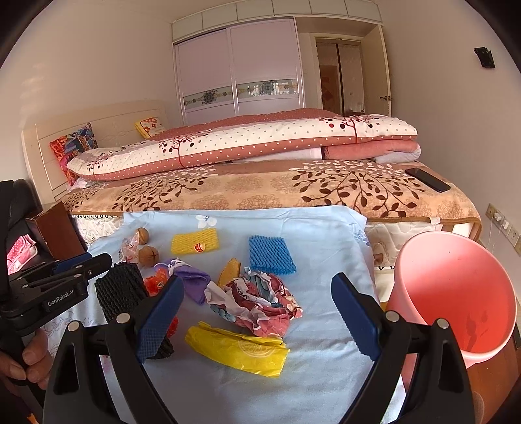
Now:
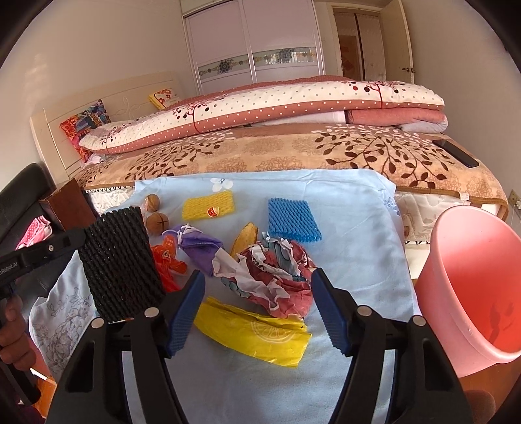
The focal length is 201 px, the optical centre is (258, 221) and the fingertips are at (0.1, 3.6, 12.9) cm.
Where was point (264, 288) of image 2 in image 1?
[248, 313]
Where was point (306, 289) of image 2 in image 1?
[283, 313]
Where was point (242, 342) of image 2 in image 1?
[231, 358]
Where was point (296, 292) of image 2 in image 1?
[274, 316]
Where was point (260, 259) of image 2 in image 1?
[243, 290]
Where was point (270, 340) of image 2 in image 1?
[255, 355]
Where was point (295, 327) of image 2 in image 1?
[275, 344]
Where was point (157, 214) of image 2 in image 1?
[148, 247]
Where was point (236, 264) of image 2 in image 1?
[224, 294]
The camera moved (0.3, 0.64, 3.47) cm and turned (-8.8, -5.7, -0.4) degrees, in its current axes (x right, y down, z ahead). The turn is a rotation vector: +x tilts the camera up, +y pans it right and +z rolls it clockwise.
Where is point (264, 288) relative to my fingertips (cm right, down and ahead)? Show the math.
Match in image 1: (248, 313)
Lens distortion: too large to triangulate
Depth by eye ≈ 12.9 cm
Right of the camera ≈ 0.4 cm
Down from the camera ≈ 4.5 cm
From the fingertips = (right, down, depth) − fingertips = (0.4, 4.5, 12.9) − (0.1, 3.6, 12.9) = (0.3, 0.9, 0.0) cm
Is that point where the fingertips would close? yes
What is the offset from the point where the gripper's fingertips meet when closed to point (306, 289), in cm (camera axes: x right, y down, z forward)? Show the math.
Match in image 1: (283, 313)
Lens distortion: too large to triangulate
Depth by eye ≈ 15.2 cm
Right of the camera ≈ 3.9 cm
Down from the camera ≈ 5.4 cm
From the fingertips = (right, down, depth) − fingertips = (3.9, 5.4, 15.2) − (0.1, 3.6, 12.9) = (3.8, 1.8, 2.3) cm
Is that point where the fingertips would close? no
